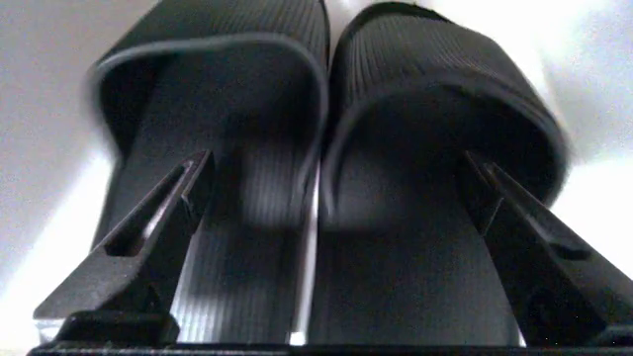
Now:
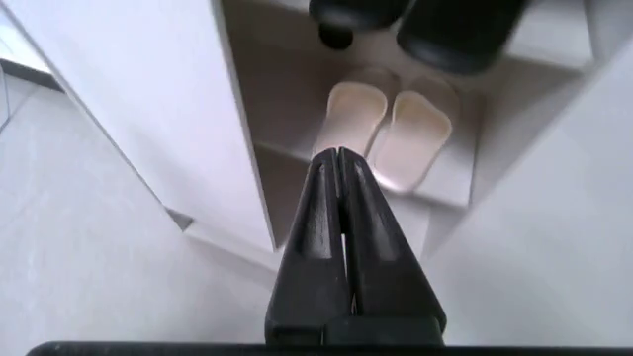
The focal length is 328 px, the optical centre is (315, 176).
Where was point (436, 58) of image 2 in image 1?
out of view
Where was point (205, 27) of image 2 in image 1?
out of view
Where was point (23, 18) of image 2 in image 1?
out of view
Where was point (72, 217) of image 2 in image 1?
out of view
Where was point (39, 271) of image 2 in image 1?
out of view
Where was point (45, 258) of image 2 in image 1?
out of view
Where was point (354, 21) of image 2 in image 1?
out of view
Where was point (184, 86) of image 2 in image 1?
out of view
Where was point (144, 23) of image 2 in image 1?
out of view
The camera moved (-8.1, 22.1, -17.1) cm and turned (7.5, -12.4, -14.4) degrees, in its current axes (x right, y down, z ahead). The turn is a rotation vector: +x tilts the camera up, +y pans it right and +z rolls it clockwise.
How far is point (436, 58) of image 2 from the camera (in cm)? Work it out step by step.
Match in image 1: out of view, so can't triangulate
Estimated depth ≈ 25.9 cm
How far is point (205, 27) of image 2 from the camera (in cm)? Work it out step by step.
Match in image 1: out of view, so can't triangulate
Estimated depth ≈ 27.2 cm
